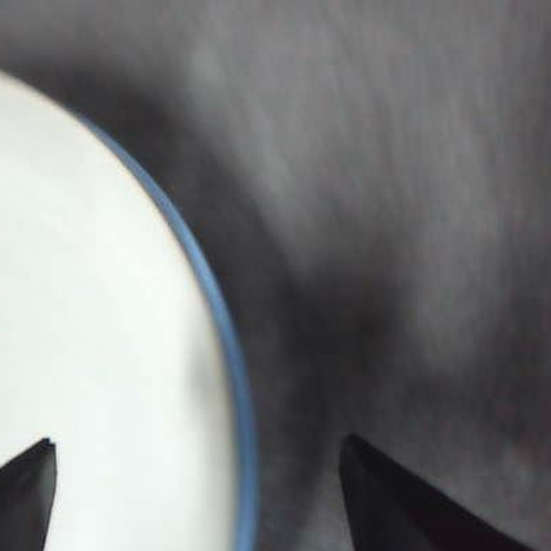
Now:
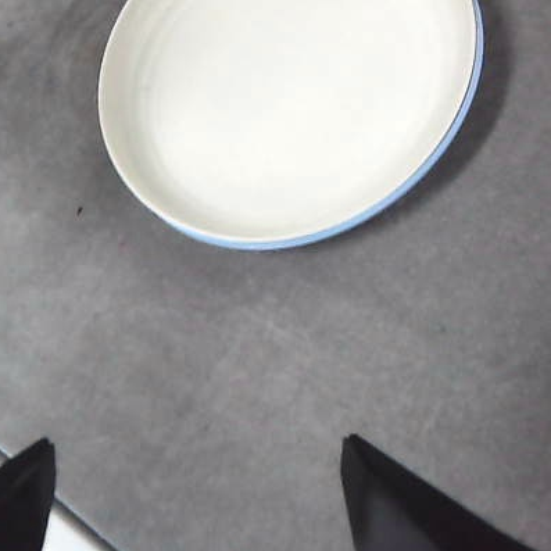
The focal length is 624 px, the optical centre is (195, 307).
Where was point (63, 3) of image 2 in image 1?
out of view
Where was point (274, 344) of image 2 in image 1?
out of view
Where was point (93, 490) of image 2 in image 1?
out of view
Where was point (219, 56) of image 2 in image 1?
out of view
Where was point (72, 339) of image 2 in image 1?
out of view
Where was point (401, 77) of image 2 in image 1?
[122, 392]
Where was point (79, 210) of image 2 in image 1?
out of view
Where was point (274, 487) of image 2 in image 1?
out of view
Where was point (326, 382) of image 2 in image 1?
out of view
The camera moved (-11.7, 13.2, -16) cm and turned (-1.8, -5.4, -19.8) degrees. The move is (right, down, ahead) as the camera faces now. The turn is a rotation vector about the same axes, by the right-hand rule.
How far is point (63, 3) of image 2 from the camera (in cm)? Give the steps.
Match in image 1: out of view, so can't triangulate
Estimated depth ≈ 45.7 cm
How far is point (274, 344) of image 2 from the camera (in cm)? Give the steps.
Match in image 1: out of view, so can't triangulate
Estimated depth ≈ 32.7 cm
